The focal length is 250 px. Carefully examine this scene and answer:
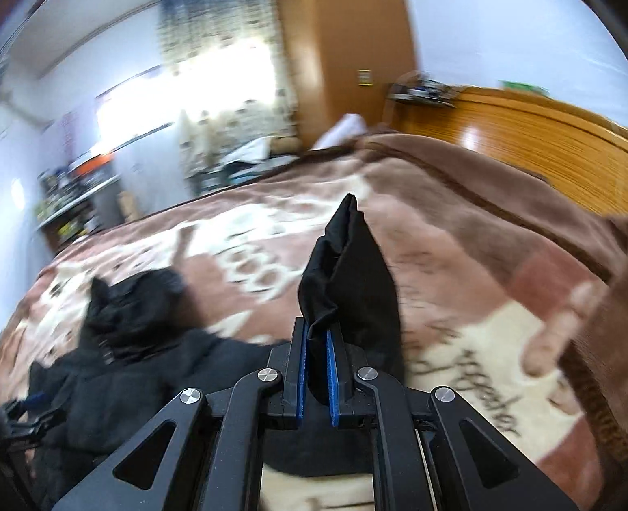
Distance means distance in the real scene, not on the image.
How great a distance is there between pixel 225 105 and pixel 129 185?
978 mm

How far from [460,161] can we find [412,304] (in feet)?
1.317

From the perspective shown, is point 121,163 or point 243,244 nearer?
point 243,244

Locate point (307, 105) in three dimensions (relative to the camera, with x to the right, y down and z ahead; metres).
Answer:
(-0.035, -0.855, 1.242)

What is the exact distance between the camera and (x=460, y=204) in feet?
1.558

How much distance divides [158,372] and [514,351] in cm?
51.2

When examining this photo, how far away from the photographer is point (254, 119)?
1595 mm

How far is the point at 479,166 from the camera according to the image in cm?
47.8

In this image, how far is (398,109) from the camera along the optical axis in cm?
104.8

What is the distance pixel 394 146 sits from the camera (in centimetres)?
63.8

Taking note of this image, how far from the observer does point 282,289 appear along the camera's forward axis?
45.0 centimetres

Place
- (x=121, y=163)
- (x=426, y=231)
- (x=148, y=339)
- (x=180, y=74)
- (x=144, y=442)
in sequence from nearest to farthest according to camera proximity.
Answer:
(x=144, y=442) < (x=148, y=339) < (x=426, y=231) < (x=180, y=74) < (x=121, y=163)

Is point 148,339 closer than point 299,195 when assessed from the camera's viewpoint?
Yes

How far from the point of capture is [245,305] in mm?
435

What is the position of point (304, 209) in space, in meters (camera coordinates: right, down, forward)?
(-0.028, -0.137, 0.746)

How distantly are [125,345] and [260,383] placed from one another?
409mm

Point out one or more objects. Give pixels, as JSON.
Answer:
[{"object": "sleeve cuff", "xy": [348, 266]}]

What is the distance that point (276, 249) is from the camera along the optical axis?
57.3cm
